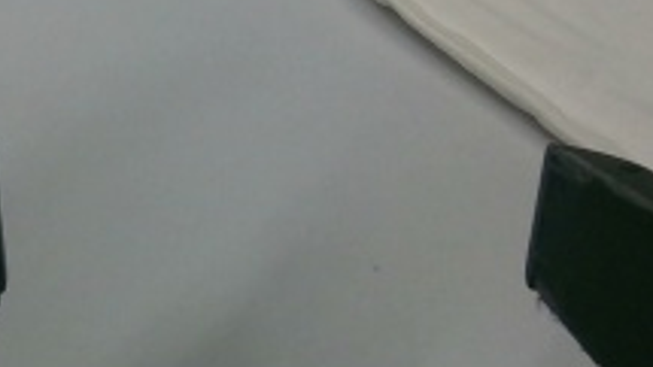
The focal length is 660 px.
What's the depth to point (554, 171)? Report lengths in millimeters.
97 mm
Estimate how far point (119, 119) lies from point (502, 298) in the physical scene. Report lengths in millimeters.
115 mm
I want the one farther from the camera, point (502, 298) or point (563, 268).
Point (502, 298)
What's the straight distance from point (563, 268) over to point (22, 174)? Report lengths in millimeters.
137 mm
Camera distance of point (280, 134)? Report lengths in millimeters.
194 mm
